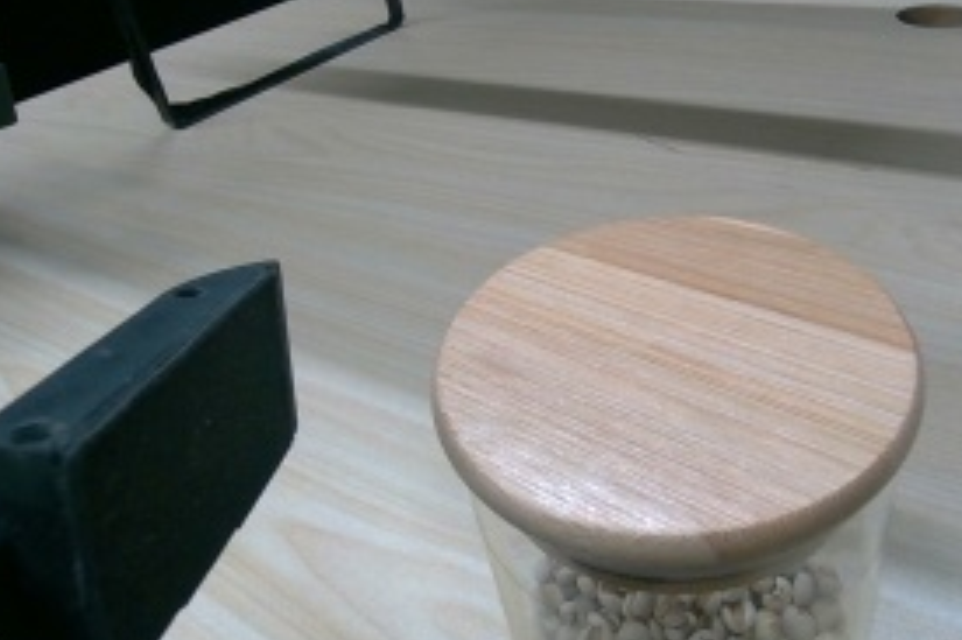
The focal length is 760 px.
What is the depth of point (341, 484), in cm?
20.3
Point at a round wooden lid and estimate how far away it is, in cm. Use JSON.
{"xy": [680, 368], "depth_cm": 10.3}
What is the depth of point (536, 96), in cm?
42.8
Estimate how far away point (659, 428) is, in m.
0.094
